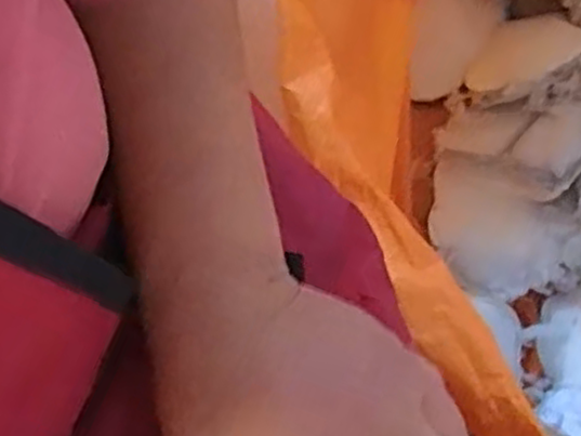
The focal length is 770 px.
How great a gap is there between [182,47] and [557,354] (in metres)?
0.57

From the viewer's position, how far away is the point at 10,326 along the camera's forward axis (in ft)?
0.71

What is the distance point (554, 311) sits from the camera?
2.455 ft

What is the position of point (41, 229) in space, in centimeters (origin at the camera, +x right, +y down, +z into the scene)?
(-6.7, 0.3, 22.0)

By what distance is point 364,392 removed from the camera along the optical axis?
0.904 feet

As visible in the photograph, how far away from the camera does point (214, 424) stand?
0.27 meters

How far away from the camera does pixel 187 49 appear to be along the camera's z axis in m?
0.30

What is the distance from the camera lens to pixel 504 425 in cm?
56.3

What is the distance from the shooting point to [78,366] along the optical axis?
26.7 centimetres

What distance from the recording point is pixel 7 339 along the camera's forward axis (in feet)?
0.71

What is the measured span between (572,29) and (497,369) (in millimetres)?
404

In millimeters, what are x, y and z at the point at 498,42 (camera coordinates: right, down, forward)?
(229, -193, 829)

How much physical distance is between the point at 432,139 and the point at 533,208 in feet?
0.45

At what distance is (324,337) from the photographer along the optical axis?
29.0cm

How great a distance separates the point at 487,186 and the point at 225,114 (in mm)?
525

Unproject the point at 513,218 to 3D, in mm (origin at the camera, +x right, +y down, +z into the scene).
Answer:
(227, 0, 764)
